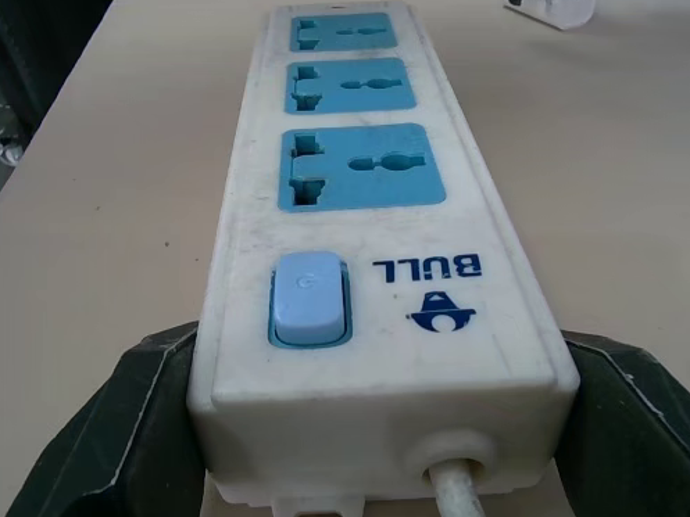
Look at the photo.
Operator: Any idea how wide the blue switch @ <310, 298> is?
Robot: ~1.2 cm
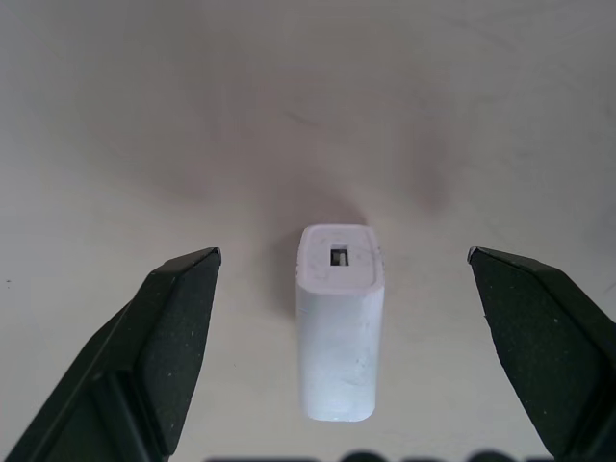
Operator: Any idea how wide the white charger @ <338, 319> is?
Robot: ~2.2 cm
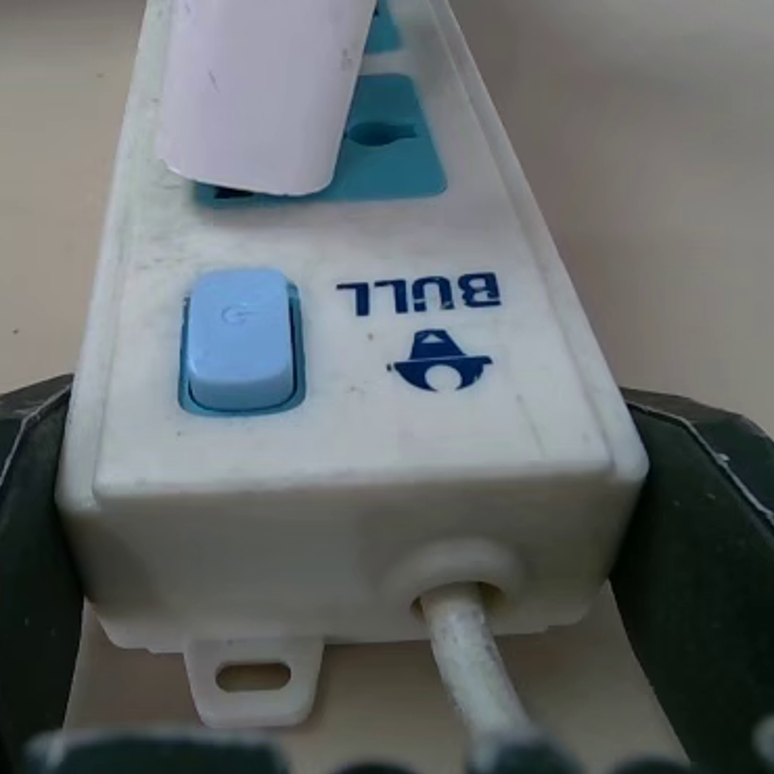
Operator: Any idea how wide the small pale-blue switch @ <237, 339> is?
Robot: ~1.2 cm
